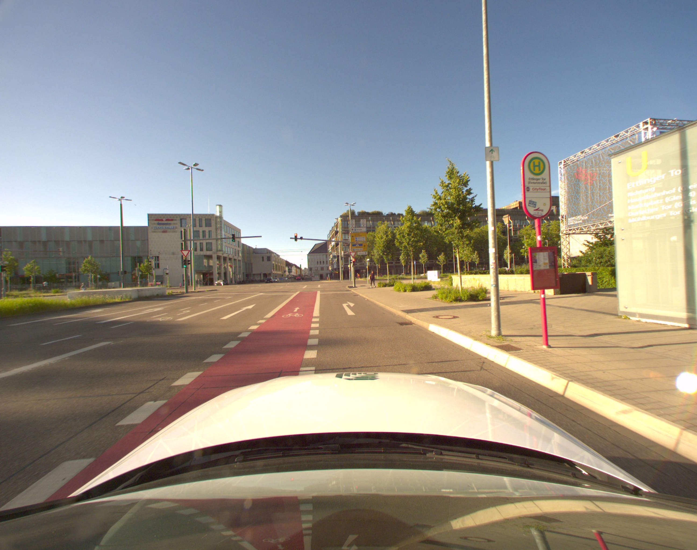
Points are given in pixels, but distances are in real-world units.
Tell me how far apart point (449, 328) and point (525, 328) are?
1712 millimetres

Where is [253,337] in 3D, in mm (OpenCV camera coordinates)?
(-2526, 1601, 6583)

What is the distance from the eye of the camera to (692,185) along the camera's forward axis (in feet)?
17.5

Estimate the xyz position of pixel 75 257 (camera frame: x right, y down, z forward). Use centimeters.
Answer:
(-7458, -423, 7011)

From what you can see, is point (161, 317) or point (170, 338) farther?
point (161, 317)

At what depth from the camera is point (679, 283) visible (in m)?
5.63

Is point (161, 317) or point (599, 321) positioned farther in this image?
point (161, 317)

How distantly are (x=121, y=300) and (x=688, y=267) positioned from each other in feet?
80.2

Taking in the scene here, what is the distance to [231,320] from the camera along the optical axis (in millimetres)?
9258

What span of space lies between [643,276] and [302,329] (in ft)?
28.3

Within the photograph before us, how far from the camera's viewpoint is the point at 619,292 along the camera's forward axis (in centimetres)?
674

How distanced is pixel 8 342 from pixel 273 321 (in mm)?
6508

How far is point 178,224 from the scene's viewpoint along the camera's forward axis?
75097 millimetres

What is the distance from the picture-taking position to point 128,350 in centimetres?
563

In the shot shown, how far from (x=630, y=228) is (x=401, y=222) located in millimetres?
14026

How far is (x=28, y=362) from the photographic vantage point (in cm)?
488

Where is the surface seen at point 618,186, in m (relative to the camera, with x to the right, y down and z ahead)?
(6.77, -2.20, 6.67)

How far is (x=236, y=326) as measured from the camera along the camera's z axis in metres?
8.18

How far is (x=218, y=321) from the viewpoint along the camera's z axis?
922 centimetres

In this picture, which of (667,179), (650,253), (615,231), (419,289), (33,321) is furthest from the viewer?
(419,289)

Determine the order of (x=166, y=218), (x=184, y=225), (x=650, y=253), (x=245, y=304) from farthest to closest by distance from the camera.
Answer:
(x=166, y=218) → (x=184, y=225) → (x=245, y=304) → (x=650, y=253)

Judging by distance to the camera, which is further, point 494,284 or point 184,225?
point 184,225

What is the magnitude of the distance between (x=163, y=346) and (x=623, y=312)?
37.0 feet
